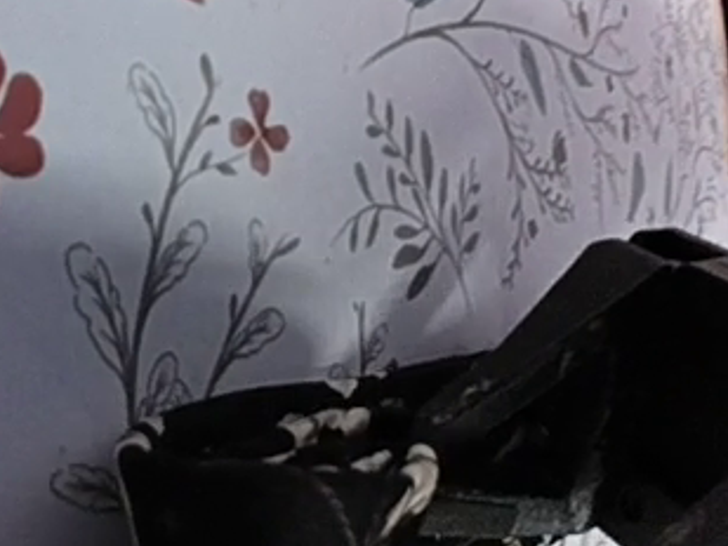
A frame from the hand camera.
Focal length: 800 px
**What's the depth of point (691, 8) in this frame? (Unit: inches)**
16.6 inches

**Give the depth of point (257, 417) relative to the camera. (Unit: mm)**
111 millimetres

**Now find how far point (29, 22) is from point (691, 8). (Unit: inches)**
16.8 inches

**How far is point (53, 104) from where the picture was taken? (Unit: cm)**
8.6 centimetres

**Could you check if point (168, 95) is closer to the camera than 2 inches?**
Nope

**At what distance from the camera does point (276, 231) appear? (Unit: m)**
0.120 metres

